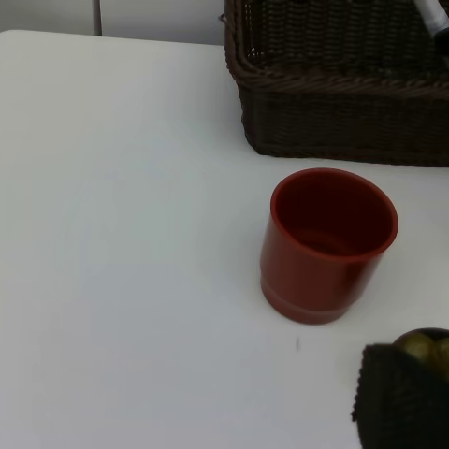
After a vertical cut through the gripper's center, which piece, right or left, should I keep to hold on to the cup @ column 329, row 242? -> right
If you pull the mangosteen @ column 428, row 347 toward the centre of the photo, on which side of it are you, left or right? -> left
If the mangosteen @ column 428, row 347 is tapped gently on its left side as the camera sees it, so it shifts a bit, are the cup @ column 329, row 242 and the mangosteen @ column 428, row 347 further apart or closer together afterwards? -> further apart
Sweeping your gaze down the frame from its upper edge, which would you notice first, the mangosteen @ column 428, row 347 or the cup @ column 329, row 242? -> the cup
